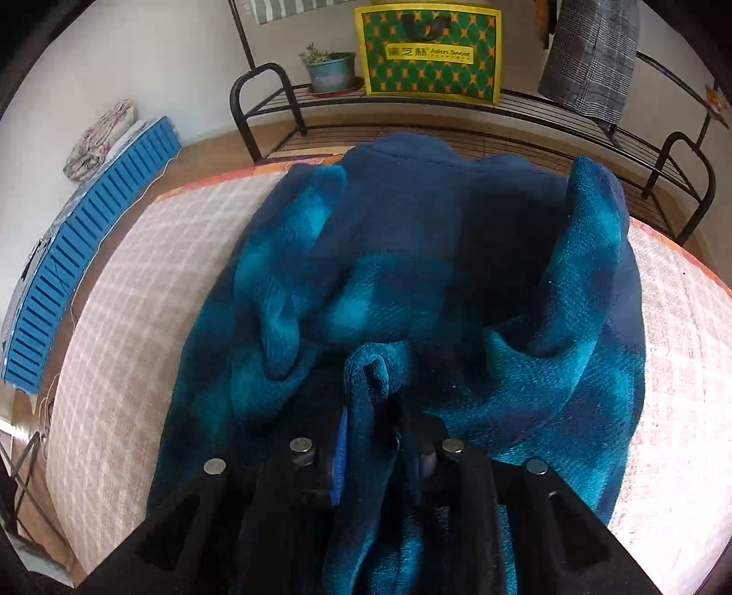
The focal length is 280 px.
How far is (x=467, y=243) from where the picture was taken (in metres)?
0.165

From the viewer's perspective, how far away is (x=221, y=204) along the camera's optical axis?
0.918 feet

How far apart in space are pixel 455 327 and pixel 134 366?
27.2 centimetres

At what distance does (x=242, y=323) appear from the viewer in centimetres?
12.9

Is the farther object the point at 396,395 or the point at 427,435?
the point at 396,395

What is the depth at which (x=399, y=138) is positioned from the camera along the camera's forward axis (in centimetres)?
23.1

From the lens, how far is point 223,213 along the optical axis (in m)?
0.267

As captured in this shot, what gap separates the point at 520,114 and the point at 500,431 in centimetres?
71.6

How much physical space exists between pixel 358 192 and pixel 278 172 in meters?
0.137

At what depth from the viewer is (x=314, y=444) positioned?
7.4 cm

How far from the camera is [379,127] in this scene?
2.873 feet

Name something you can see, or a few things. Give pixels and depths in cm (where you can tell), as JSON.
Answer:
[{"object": "blue slatted panel", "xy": [87, 247]}, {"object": "black metal rack", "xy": [275, 105]}, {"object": "grey checked garment", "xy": [590, 60]}, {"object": "bed cover", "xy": [137, 321], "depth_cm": 22.0}, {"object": "potted plant", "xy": [330, 69]}, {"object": "green-and-yellow bag", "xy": [430, 51]}]

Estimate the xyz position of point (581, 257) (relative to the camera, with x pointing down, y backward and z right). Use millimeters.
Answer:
(-29, -105, 102)

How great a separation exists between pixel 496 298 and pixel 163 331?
26.1cm

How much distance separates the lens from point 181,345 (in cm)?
18.9

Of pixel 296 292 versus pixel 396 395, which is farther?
pixel 296 292

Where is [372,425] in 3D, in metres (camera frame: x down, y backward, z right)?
(0.042, -0.105, 0.001)

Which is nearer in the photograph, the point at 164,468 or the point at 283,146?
the point at 164,468
